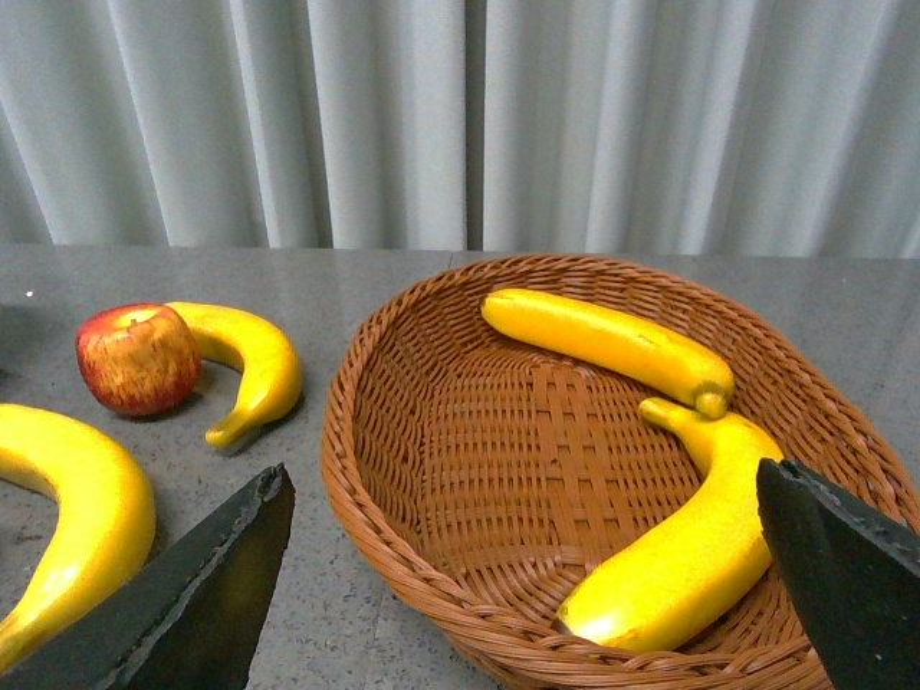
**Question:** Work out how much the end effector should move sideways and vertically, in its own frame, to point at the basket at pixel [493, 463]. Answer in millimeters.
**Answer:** Right 10 mm and down 149 mm.

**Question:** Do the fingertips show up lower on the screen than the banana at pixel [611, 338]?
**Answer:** Yes.

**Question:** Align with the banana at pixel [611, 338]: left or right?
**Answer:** Right.

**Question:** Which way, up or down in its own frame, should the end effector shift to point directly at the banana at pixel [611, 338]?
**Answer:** Down.

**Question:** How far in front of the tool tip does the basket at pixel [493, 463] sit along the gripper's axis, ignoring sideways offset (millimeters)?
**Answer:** 175 mm.

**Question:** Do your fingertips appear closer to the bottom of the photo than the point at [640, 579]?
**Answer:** No.

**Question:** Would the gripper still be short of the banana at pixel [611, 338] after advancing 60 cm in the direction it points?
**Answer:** No.

